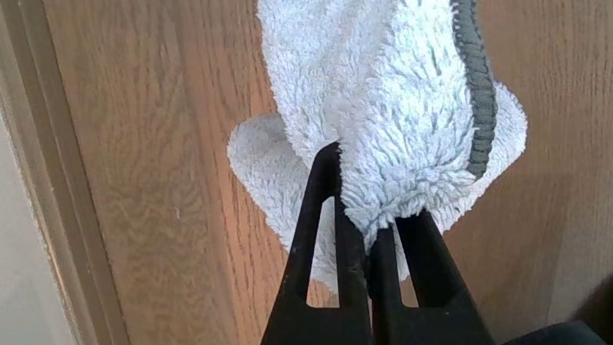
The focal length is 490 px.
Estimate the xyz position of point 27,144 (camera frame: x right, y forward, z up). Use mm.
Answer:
(-245, 433, 24)

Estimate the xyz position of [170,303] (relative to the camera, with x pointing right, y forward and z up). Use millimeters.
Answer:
(-156, 560, -151)

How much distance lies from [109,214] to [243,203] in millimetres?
141

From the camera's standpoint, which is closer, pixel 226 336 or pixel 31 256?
pixel 31 256

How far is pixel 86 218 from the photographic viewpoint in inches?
19.97

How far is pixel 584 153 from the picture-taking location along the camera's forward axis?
478 mm

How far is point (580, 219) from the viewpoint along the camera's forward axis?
0.507 m

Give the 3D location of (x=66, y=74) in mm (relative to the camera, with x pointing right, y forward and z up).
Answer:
(-222, 457, 91)

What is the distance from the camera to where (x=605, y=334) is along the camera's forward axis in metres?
0.562

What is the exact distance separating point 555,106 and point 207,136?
1.095 ft

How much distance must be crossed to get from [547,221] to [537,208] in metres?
0.020

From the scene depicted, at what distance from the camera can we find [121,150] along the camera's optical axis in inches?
19.15

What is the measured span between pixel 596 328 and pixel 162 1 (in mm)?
587

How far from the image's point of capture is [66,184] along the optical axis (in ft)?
1.570

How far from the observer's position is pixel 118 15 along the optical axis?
1.433 ft

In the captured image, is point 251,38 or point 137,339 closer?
point 251,38

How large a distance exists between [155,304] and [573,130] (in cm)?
48.2

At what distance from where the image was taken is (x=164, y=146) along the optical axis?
0.485m

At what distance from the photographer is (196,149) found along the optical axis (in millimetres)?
486

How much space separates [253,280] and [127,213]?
153 mm

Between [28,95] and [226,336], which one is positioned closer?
[28,95]
